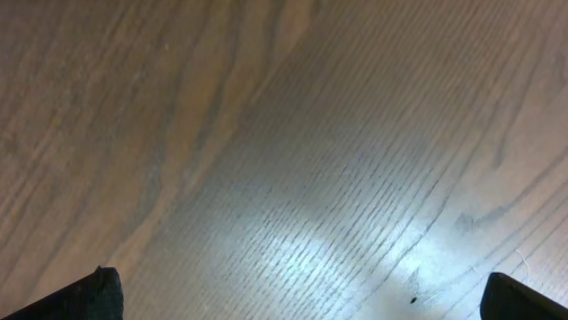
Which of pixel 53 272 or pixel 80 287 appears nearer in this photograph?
pixel 80 287

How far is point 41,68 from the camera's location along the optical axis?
0.709ft

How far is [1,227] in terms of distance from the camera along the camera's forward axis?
0.23 m

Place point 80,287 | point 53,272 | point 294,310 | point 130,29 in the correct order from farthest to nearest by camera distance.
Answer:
1. point 294,310
2. point 53,272
3. point 130,29
4. point 80,287

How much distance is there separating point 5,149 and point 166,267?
4.77 inches

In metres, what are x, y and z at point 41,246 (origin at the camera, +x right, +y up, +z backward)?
(-0.156, -0.056, -0.240)

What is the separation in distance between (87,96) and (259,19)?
11.3 cm

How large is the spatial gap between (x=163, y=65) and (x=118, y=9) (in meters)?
0.04

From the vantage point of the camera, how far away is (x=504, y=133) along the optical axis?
0.27m

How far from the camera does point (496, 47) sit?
249 millimetres

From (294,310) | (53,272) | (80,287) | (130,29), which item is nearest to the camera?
(80,287)

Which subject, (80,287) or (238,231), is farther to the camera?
(238,231)

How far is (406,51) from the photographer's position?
0.24m

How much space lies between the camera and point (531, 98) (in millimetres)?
262

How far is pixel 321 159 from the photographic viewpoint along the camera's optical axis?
0.825 feet

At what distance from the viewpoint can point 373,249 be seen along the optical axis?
274 millimetres

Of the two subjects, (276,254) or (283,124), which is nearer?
(283,124)

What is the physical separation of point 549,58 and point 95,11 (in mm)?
304

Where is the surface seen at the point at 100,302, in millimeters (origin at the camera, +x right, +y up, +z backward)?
(-43, -34, -87)

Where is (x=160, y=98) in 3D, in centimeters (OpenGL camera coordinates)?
(-7.5, 3.8, -22.9)

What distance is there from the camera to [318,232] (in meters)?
0.27

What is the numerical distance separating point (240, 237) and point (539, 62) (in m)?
0.25

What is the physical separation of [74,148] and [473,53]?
269mm
